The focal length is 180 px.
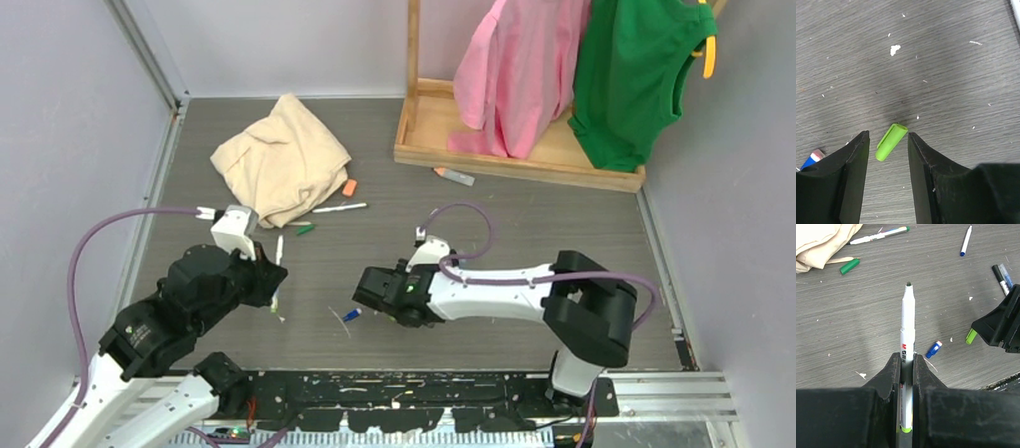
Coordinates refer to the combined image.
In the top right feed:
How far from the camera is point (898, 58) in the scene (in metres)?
0.158

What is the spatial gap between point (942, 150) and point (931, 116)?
35mm

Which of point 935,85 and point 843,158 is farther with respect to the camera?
point 935,85

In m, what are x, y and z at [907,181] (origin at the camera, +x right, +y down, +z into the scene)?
(0.000, 0.072, 0.188)

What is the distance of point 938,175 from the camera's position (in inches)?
2.44

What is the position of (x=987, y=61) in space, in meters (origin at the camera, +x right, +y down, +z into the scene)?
(0.063, -0.040, 0.152)

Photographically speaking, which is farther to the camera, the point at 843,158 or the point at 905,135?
the point at 905,135

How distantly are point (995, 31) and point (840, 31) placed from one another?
126mm

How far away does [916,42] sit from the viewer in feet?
0.502

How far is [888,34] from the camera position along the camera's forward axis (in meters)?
0.154

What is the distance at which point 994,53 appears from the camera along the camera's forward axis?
149 millimetres

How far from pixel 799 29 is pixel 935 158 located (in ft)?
0.542

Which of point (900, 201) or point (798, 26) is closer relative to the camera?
point (798, 26)

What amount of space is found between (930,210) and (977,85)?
0.383ft

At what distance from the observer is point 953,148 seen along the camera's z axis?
0.173 metres

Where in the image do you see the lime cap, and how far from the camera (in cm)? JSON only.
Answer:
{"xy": [891, 141], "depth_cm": 16.7}

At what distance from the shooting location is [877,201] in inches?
7.85

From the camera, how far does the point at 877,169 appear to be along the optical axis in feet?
0.619
